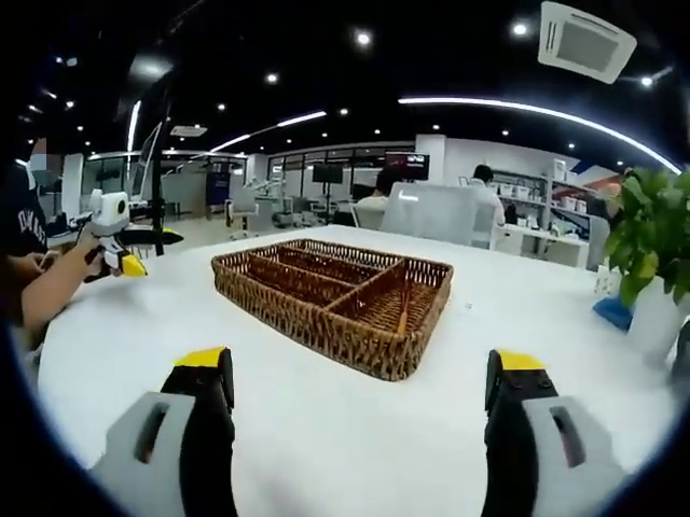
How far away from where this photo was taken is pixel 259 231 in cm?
445.8

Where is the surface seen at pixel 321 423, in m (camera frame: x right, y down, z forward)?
(-0.027, 0.134, 0.136)

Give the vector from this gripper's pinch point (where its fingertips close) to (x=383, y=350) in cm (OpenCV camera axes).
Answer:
(1.1, 3.2, 5.5)

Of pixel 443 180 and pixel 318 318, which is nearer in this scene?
pixel 318 318

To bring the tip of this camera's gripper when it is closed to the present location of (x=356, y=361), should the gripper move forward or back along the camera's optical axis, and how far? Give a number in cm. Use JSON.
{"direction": "forward", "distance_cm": 7.1}

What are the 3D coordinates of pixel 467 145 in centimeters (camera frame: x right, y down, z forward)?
(267.3, -253.7, 465.9)

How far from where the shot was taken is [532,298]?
14.37 inches

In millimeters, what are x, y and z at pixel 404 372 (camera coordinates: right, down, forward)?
(44, 114, 187)

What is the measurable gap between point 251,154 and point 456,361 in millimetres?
6491

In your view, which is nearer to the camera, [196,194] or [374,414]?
[374,414]

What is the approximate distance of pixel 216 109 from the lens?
3.371m

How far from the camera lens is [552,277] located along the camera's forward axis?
0.497 metres

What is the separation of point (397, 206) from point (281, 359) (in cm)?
101.6

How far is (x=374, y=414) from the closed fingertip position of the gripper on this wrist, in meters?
0.081

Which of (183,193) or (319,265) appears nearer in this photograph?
(319,265)

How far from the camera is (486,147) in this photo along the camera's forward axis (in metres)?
4.402

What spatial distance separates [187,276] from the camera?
371 mm

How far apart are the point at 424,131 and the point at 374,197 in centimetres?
423.6

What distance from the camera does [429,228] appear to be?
100.6 centimetres

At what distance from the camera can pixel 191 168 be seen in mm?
4398

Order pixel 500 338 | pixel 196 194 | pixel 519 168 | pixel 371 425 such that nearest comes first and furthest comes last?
pixel 371 425 → pixel 500 338 → pixel 519 168 → pixel 196 194

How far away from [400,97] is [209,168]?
4877 millimetres

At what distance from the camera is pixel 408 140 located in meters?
5.294

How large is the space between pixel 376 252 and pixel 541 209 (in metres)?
5.351

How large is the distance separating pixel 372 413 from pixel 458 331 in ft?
0.581

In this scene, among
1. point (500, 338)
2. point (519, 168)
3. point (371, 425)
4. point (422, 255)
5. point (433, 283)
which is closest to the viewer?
point (371, 425)

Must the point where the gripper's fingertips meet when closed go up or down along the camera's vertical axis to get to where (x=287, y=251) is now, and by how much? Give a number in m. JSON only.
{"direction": "up", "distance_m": 0.052}
